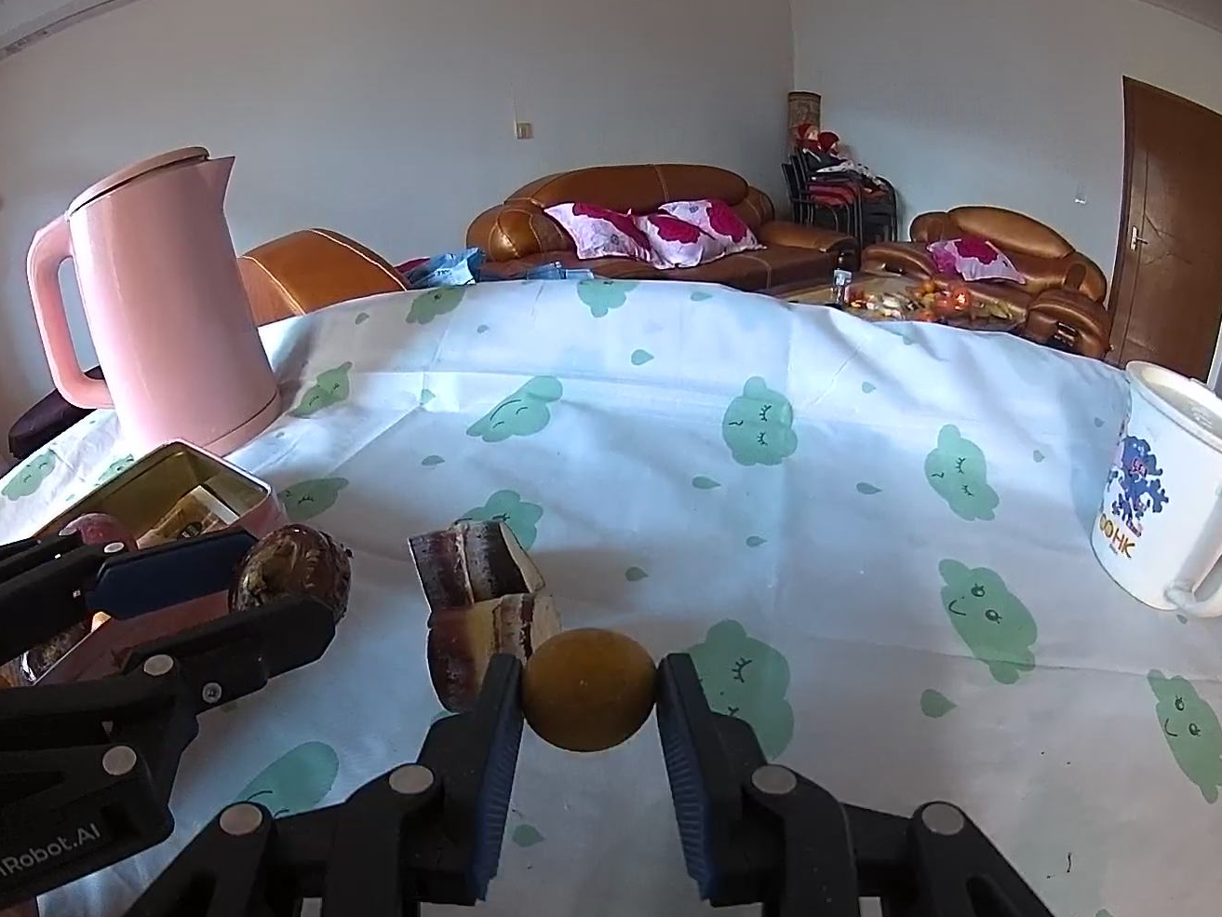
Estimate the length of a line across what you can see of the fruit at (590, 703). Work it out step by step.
True size ≈ 2.6 cm
Edges: (590, 627), (590, 752)
Size in the image = 752 − 627 = 125 px
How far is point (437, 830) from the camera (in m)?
0.071
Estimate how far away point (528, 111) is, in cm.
234.4
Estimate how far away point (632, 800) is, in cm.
15.0
